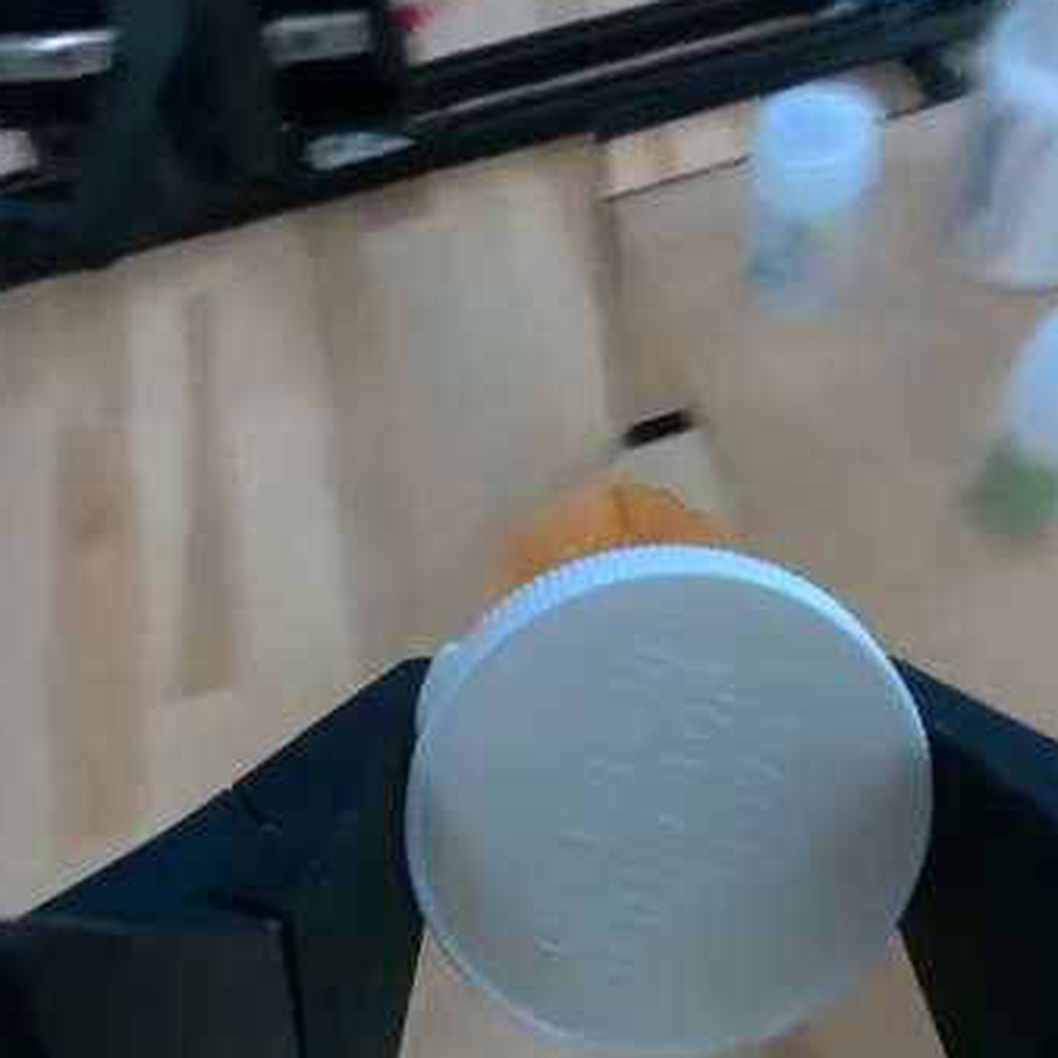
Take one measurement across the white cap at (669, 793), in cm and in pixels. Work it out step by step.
True size ≈ 4.5 cm
Opposite edges: (519, 1016), (811, 584)
Size in the image = sqrt((811 - 519)^2 + (1016 - 584)^2) = 521 px
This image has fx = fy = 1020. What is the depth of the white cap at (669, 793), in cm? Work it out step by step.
Distance = focal length * true size / size in the image = 1020 * 4.5 / 521 = 8.8 cm
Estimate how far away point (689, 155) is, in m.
0.560
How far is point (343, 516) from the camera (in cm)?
46.6
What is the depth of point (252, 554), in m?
0.461
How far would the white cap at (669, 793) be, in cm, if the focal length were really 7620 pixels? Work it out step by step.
Distance = focal length * true size / size in the image = 7620 * 4.5 / 521 = 65.8 cm
